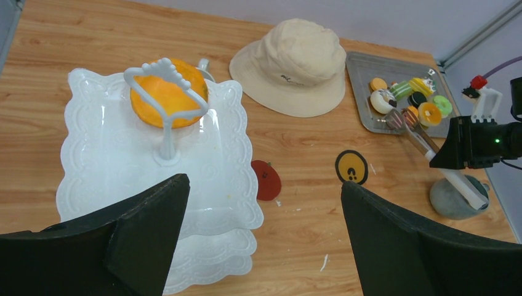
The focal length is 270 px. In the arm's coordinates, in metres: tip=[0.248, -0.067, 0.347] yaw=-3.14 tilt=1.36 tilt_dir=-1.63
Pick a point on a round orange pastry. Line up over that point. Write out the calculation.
Round orange pastry: pixel (164, 90)
Where the gripper would land: (237, 216)
Gap right in the picture ≈ -0.072 m
Gap up in the picture ≈ 0.086 m
Picture right, in the arm's axes = (cos(yaw), sin(yaw)) = (cos(-3.14), sin(-3.14)) = (-1.000, -0.002)
Picture up, in the arm's axes = (-sin(yaw), cos(yaw)) = (0.002, -1.000)
Move = gap right × picture right + gap up × picture up = -0.072 × (-1.000, -0.002) + 0.086 × (0.002, -1.000) = (0.072, -0.086) m
Target = tip + move = (0.248, -0.067) + (0.072, -0.086) = (0.320, -0.153) m
Length of the move = √(0.072² + (-0.086)²) = 0.112 m
Lined up before the move (within 0.02 m)? 0.112 ≥ 0.02, so no
